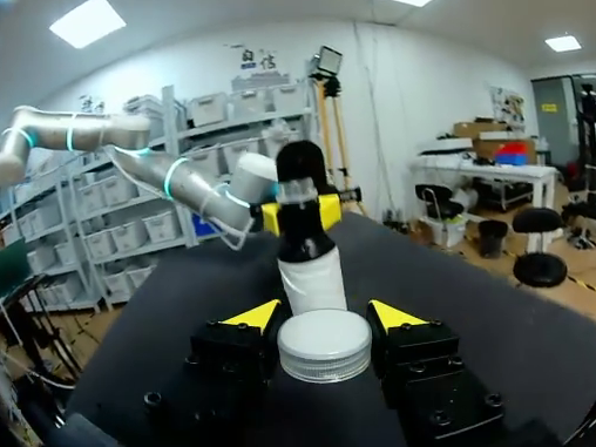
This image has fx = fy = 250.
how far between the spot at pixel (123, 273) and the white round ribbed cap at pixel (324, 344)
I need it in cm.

238.3cm

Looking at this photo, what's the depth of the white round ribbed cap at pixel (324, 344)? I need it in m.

0.095m

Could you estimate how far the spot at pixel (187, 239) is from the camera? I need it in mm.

1856mm

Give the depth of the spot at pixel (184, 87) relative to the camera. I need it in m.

1.962m

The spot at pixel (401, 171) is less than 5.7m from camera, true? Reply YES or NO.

YES

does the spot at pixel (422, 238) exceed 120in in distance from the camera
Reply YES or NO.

NO

